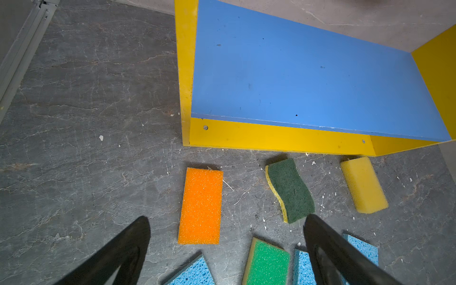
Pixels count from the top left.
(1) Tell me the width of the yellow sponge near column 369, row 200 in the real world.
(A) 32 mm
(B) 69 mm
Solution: B
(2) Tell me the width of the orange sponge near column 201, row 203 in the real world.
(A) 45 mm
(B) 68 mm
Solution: B
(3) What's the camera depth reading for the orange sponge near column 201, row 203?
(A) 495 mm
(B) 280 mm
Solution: B
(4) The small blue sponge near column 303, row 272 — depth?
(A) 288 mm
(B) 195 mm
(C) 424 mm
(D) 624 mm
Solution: A
